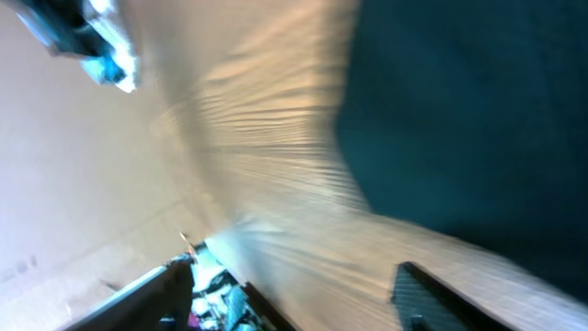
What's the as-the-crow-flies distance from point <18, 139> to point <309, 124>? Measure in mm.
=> About 905 mm.
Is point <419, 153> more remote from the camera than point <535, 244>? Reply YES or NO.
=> YES.
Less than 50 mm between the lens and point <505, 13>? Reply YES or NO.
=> NO.
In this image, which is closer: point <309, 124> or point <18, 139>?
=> Point <309, 124>.
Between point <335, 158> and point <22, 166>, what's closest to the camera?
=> Point <335, 158>.
